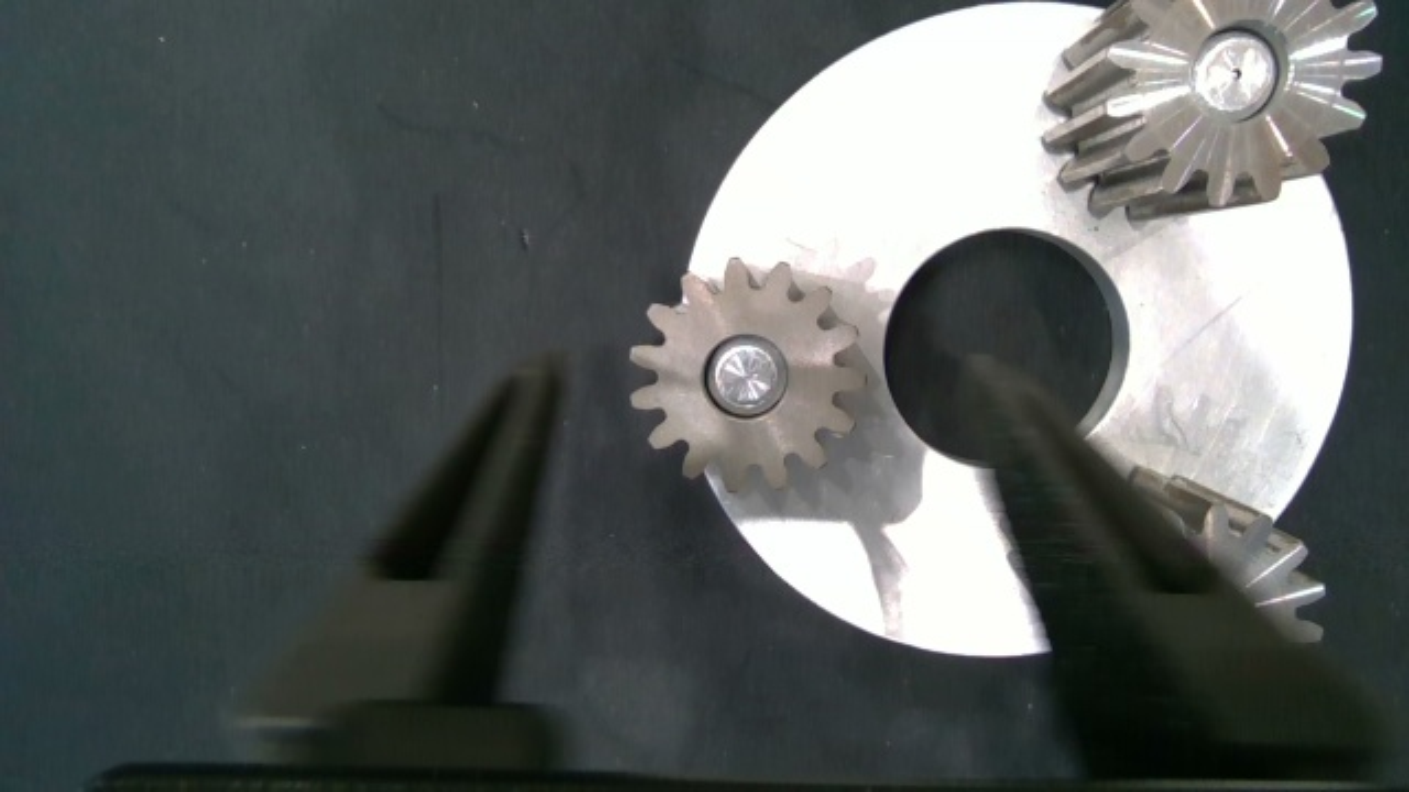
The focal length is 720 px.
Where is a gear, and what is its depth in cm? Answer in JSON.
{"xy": [751, 375], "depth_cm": 13.2}
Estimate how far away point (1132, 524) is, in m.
0.088
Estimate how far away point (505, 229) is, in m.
0.160
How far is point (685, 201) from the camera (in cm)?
15.6
